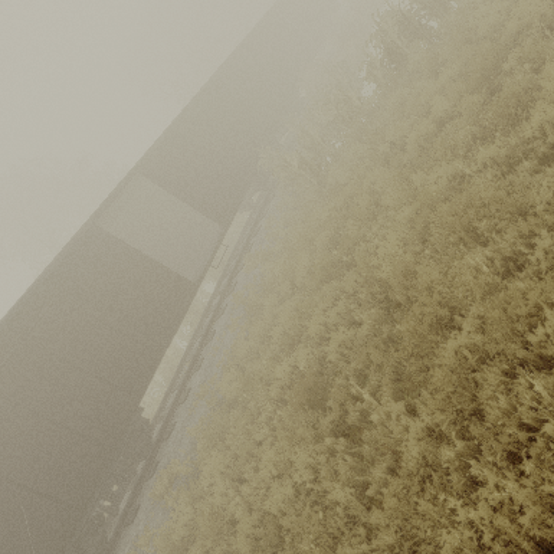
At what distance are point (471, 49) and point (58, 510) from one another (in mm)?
12388

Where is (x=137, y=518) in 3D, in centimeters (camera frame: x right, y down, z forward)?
(-310, 538, 1051)

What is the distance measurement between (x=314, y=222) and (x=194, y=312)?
26.6 feet

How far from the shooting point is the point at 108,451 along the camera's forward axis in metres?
10.7

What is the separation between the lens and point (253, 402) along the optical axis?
927cm

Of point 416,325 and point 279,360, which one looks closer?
point 416,325

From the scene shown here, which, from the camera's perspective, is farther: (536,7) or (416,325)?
(536,7)

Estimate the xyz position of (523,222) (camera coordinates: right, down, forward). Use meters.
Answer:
(2.57, -0.57, 4.68)

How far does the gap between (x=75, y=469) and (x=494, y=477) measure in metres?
9.33

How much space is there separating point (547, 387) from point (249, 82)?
21.0 metres

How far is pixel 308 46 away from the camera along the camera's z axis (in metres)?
27.4

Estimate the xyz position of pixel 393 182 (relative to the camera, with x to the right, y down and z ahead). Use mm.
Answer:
(2109, -1718, 8179)

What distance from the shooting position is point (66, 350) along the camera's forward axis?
11.3 m

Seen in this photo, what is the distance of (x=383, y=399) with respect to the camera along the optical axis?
549 cm

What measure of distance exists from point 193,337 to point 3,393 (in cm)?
661

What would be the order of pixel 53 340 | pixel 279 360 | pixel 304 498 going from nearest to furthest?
pixel 304 498
pixel 279 360
pixel 53 340

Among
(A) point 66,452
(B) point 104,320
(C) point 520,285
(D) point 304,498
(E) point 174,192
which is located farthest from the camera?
(E) point 174,192

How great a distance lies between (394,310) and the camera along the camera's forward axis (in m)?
6.63

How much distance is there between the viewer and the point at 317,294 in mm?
9198

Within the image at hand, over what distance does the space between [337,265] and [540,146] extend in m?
4.87

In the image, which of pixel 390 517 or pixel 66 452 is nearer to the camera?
pixel 390 517
